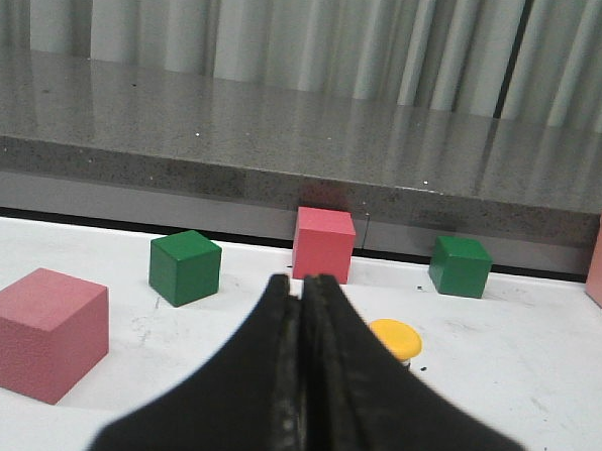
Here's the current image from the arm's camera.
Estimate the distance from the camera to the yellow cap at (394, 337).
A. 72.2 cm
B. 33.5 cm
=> B
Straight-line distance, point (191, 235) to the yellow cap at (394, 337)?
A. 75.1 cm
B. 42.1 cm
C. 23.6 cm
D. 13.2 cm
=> C
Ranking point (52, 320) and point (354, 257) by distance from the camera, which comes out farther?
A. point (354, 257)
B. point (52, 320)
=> A
